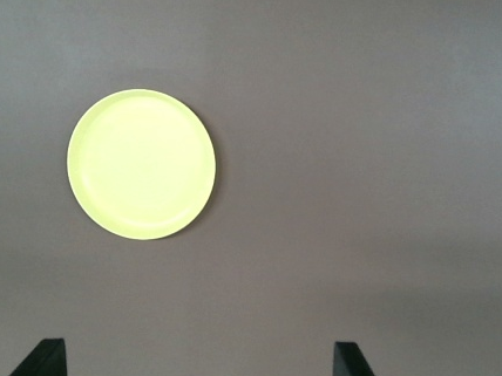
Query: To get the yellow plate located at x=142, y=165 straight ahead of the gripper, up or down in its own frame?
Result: up
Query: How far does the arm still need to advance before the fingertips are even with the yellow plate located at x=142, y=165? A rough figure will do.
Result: roughly 41 centimeters
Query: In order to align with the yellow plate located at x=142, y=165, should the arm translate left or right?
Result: left
